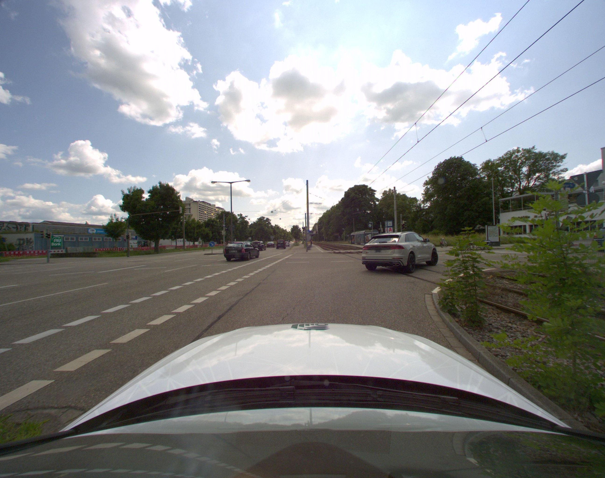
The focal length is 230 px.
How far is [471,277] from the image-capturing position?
3732 mm

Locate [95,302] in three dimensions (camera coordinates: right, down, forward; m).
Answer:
(-5.25, 1.59, 5.62)

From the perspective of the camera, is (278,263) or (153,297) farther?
(278,263)

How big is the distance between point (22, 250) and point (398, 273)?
63022mm

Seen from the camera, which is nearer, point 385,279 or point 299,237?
point 385,279

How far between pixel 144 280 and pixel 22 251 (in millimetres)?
54905

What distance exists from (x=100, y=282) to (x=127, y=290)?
2.55 metres

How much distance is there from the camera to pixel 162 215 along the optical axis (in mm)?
37208

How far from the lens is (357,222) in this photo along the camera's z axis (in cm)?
7373

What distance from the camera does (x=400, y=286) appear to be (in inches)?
261

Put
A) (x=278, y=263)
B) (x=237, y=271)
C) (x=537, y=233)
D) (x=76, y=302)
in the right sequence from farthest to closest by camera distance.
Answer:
1. (x=278, y=263)
2. (x=237, y=271)
3. (x=76, y=302)
4. (x=537, y=233)

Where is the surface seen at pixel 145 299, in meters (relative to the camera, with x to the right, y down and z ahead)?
(-4.19, 1.57, 5.88)

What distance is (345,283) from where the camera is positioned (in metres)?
7.35

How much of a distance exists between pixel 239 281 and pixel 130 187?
123 feet

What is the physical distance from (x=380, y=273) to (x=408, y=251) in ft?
4.57

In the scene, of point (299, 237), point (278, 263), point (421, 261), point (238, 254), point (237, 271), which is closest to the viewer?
point (421, 261)

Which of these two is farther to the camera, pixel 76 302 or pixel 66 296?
pixel 66 296

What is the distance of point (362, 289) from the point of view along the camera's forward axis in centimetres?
636

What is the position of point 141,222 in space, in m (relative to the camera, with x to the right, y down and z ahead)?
(-26.21, -2.35, 35.93)

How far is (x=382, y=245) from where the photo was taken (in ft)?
29.1

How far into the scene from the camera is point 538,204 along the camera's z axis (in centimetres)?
220

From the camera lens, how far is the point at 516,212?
125 feet

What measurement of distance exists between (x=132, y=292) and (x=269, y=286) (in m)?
3.96
